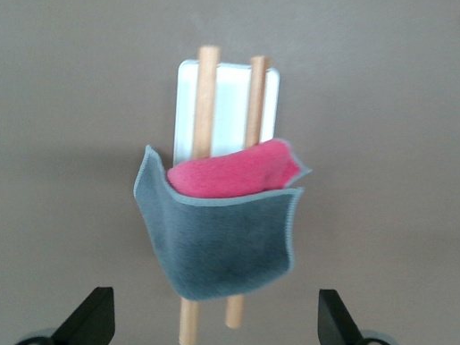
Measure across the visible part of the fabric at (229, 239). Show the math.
True size ≈ 15.2 cm
Edge pixels: (142, 215), (293, 257)
Apparent size = √((293 - 142)² + (257 - 215)²) = 157 px
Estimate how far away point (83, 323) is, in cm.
12.1
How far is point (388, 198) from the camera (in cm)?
40.7
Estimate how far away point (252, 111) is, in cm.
27.8
